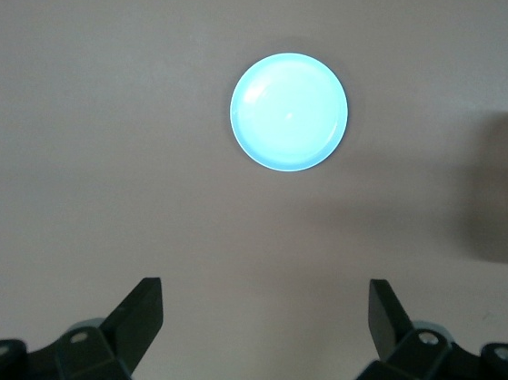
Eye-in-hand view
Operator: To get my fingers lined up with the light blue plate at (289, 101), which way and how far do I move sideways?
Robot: right by 0.013 m
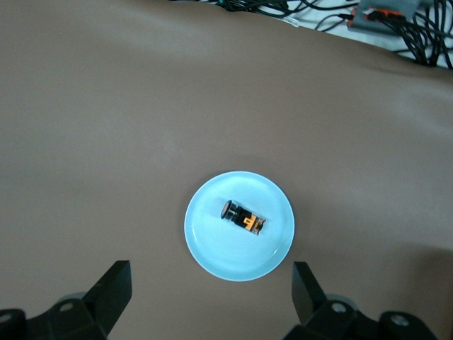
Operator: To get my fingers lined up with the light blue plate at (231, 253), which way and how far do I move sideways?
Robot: right by 0.015 m
